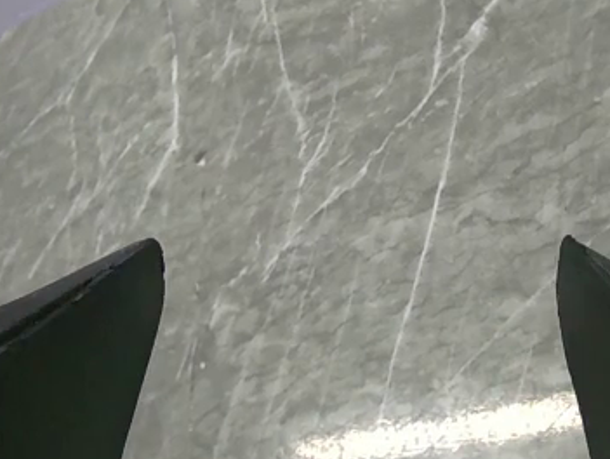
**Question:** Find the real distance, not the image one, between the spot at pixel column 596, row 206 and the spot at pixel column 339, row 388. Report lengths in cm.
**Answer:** About 17.6 cm.

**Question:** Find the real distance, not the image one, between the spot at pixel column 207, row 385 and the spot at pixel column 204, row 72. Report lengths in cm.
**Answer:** About 26.0 cm.

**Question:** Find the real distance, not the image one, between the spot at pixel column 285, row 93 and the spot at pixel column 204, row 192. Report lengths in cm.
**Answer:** About 9.6 cm.

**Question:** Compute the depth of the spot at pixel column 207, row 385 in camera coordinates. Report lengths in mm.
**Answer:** I'd estimate 457 mm.

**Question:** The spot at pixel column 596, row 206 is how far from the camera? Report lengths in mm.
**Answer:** Maybe 343 mm.

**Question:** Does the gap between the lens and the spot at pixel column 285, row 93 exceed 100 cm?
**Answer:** No.

